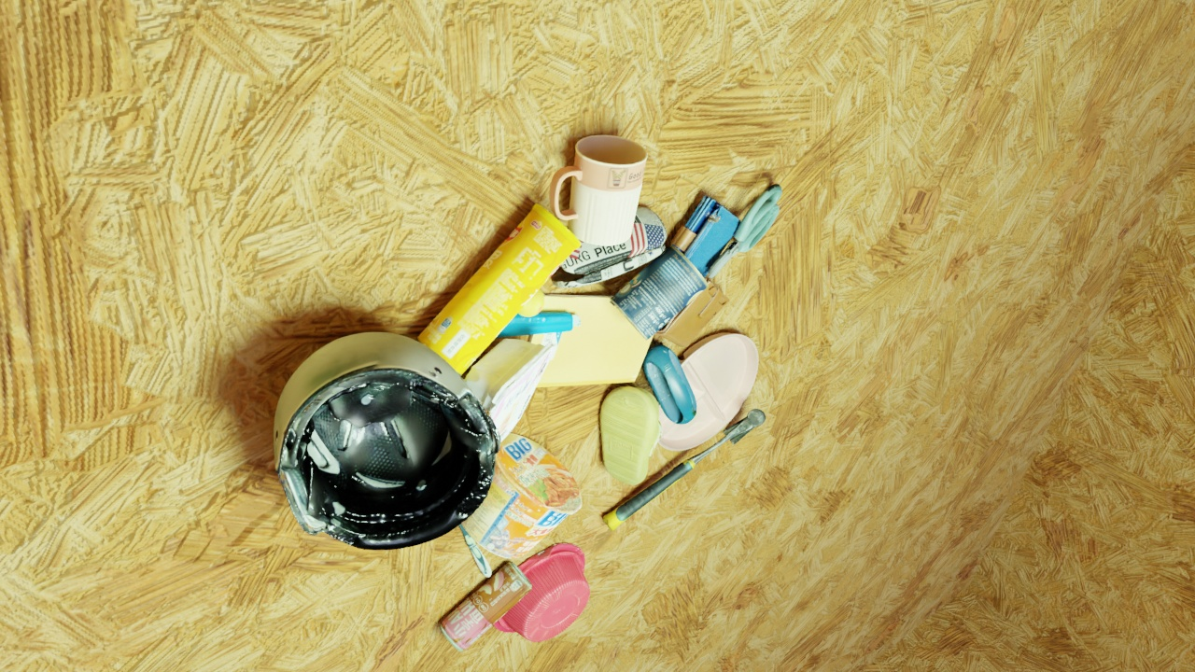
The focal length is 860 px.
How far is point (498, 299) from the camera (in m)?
0.959
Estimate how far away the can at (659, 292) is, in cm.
112.8
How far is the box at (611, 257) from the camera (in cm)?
107.9
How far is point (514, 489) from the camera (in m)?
1.117
